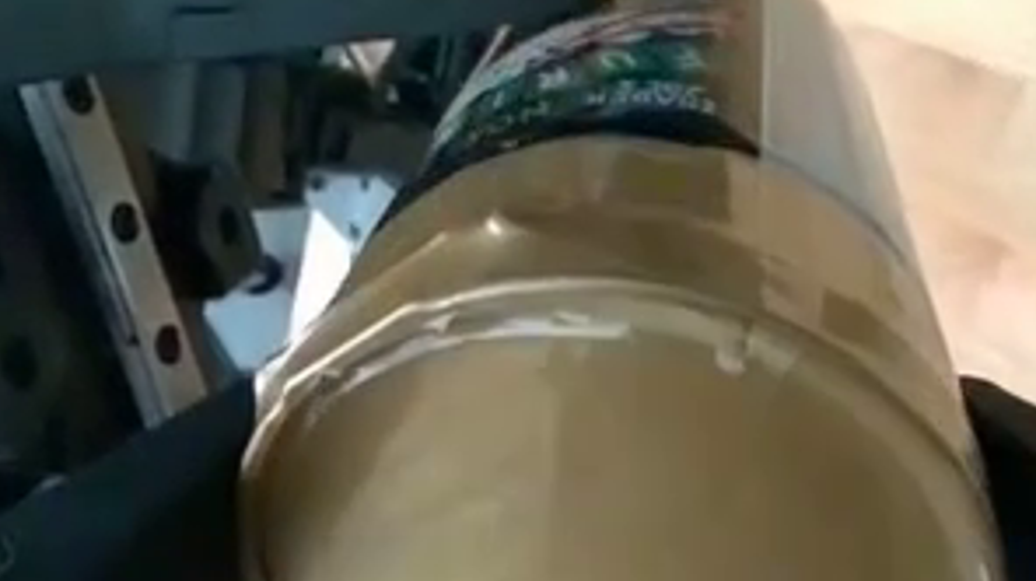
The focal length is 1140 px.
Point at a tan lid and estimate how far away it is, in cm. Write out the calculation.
Location: (624, 533)
Opposite edges: (250, 560), (995, 560)
Span in the image = 995 - 250 = 745 px
Physical span ≈ 5.5 cm
Depth = focal length * physical span / span in the image = 1140 * 5.5 / 745 = 8.4 cm
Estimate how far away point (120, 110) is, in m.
0.166
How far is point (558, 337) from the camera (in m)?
0.075
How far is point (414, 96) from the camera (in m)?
0.574
